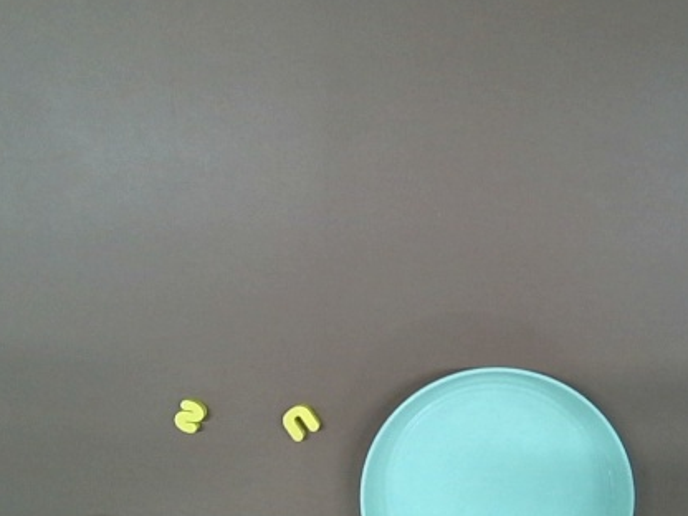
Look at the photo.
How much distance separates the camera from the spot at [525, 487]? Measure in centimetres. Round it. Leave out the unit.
46

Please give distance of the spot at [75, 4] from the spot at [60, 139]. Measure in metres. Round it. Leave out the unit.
0.10

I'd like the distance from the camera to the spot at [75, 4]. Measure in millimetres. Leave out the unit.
501

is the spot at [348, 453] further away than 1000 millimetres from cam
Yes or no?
no

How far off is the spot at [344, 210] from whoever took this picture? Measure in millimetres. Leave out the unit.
477

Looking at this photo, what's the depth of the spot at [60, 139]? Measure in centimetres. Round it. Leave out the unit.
51

